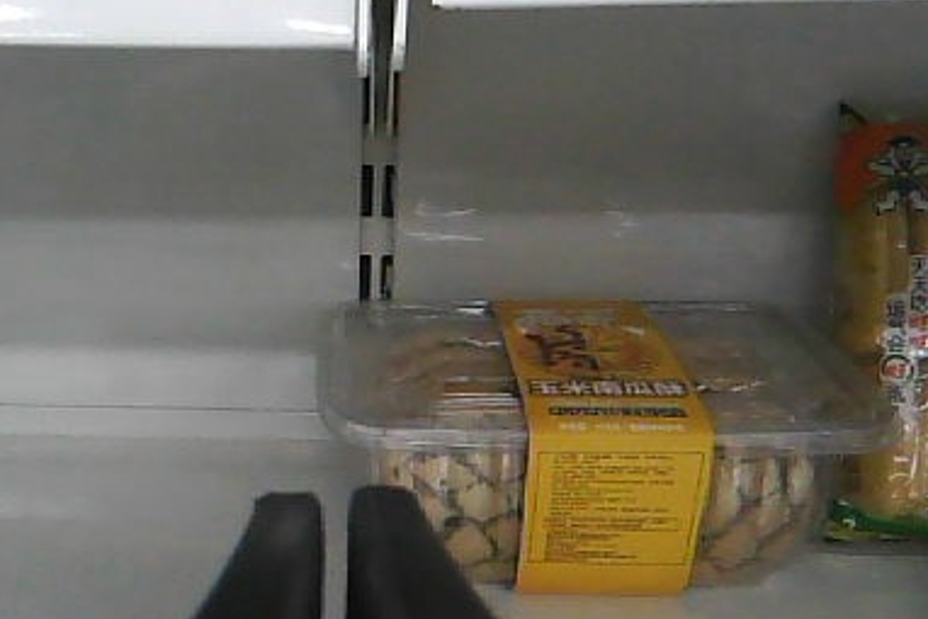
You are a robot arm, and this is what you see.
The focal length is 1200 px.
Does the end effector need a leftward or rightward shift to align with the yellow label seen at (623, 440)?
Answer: right
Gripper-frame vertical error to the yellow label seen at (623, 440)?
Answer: down by 16.4 centimetres
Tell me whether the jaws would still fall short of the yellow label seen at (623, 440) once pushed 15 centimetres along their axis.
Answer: yes
